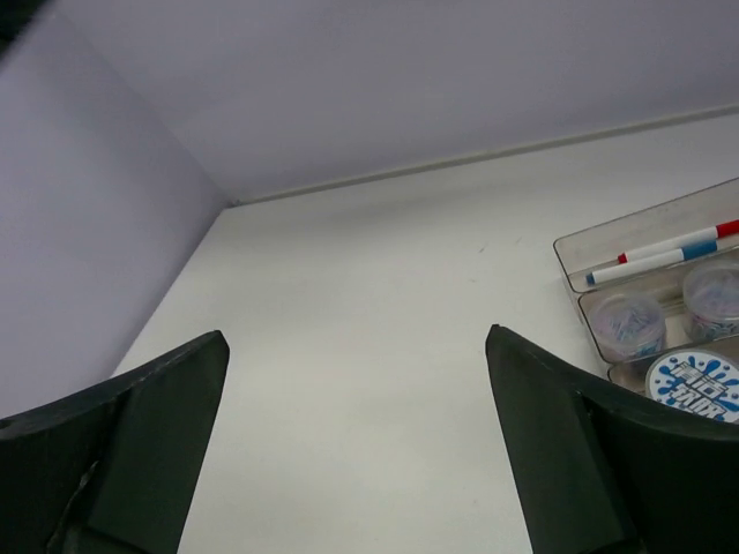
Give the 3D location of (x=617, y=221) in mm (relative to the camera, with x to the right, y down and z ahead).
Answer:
(246, -60, 455)

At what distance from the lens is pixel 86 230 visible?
0.820m

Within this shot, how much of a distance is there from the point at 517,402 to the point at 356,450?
0.401 metres

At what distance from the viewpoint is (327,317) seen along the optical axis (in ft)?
2.099

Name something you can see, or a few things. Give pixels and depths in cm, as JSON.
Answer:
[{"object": "tray", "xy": [566, 248], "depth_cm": 48.0}]

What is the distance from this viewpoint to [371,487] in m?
0.453

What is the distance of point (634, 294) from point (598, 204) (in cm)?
18.8

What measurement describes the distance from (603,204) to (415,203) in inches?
10.75

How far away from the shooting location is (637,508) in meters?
0.066

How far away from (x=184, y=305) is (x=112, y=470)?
0.807 metres

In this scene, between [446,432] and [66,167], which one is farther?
[66,167]

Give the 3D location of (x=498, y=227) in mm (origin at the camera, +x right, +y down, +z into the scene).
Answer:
(167, -70, 604)

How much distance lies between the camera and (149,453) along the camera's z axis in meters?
0.098

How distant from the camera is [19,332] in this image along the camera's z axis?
2.383 feet

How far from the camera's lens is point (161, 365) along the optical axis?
0.360ft

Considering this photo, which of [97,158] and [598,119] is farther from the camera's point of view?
[97,158]

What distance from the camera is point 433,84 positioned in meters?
0.695

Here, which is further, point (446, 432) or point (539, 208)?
point (539, 208)
